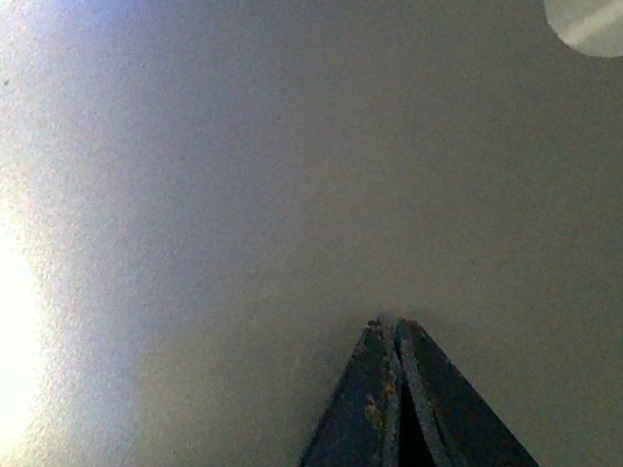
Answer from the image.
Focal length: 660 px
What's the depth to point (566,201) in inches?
4.3 in
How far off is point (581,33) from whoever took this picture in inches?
4.3 in
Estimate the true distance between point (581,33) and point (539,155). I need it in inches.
0.9 in
